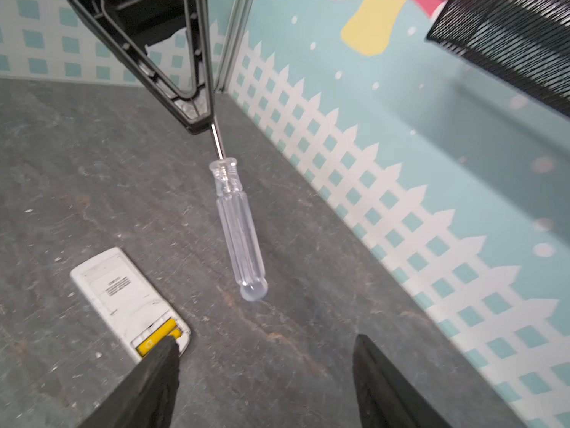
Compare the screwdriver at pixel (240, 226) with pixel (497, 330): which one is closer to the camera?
Weighing the screwdriver at pixel (240, 226) against pixel (497, 330) for camera distance, the nearer is the screwdriver at pixel (240, 226).
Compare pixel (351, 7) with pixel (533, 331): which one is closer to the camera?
Weighing pixel (351, 7) against pixel (533, 331) for camera distance, the nearer is pixel (533, 331).
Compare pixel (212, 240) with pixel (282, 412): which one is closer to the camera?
Weighing pixel (212, 240) against pixel (282, 412) for camera distance, the nearer is pixel (282, 412).
